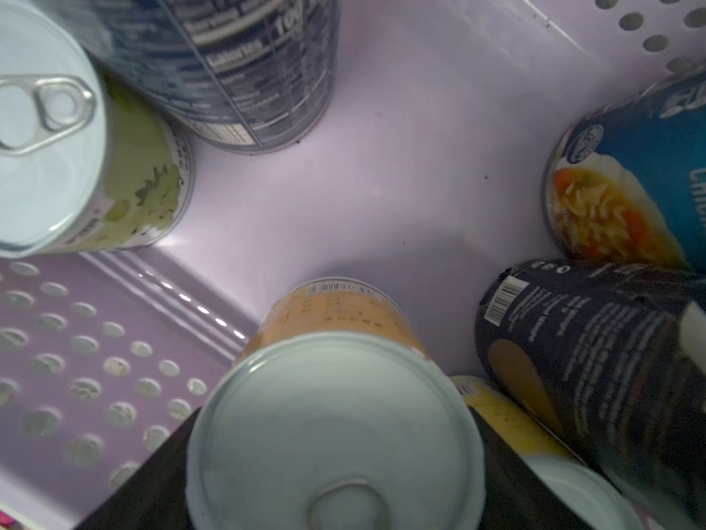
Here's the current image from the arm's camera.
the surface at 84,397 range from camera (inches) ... 3.6
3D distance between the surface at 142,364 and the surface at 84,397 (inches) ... 0.9
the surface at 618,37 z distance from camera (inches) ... 6.4
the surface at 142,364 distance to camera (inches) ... 4.5
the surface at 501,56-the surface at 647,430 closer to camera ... surface at 647,430
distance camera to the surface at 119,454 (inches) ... 3.4
